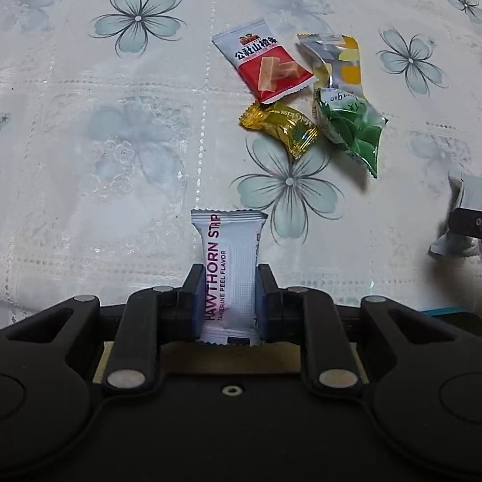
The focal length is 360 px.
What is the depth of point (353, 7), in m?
0.30
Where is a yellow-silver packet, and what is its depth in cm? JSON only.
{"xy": [336, 60], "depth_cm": 25.9}
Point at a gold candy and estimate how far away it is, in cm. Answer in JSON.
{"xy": [281, 123], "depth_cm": 23.6}
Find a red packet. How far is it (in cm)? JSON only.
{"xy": [264, 66], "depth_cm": 25.5}
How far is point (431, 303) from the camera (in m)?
0.24
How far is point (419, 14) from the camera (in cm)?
31.9
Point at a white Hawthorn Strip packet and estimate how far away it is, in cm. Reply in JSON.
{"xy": [230, 241], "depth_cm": 15.5}
